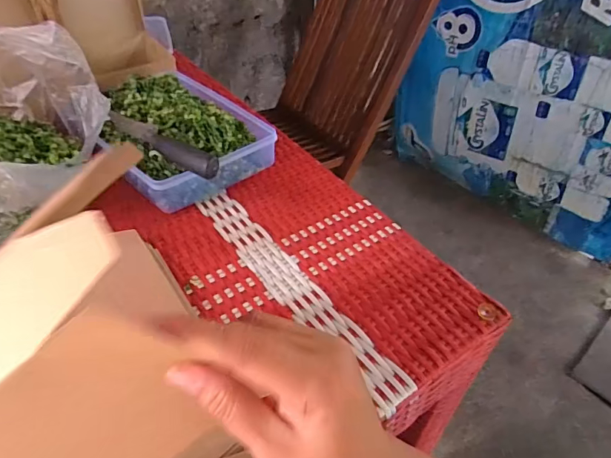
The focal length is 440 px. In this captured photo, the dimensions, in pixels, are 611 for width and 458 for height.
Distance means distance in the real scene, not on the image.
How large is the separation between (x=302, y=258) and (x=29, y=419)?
1.124 ft

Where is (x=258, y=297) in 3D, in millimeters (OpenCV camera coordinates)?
(-49, 74, 466)

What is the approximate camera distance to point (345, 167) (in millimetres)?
1268

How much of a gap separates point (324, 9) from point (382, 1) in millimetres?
212

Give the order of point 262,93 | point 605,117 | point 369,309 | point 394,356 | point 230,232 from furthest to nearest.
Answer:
1. point 262,93
2. point 605,117
3. point 230,232
4. point 369,309
5. point 394,356

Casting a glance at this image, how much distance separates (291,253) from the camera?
0.516m

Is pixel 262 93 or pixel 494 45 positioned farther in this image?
pixel 262 93

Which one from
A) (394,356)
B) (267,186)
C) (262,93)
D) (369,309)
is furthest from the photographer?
(262,93)

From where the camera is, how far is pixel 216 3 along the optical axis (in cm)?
142.7

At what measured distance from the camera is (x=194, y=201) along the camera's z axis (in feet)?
1.871

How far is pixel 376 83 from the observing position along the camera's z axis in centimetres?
119.5

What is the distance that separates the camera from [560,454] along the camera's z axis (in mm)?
1020

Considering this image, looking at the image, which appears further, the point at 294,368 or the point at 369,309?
the point at 369,309

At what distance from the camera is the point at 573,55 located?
49.56 inches

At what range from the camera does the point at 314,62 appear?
4.480 feet

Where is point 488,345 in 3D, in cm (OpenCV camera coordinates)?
(19.9, 12.8, 46.3)

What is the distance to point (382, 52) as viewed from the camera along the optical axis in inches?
46.04

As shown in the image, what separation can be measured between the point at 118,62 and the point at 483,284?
3.883 feet

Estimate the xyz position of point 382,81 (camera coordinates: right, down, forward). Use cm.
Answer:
(20.5, -38.7, 117.4)

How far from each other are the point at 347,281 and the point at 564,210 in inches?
53.53

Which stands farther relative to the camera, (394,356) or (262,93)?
(262,93)

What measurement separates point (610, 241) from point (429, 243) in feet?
1.978

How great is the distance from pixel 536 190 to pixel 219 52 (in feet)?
3.897
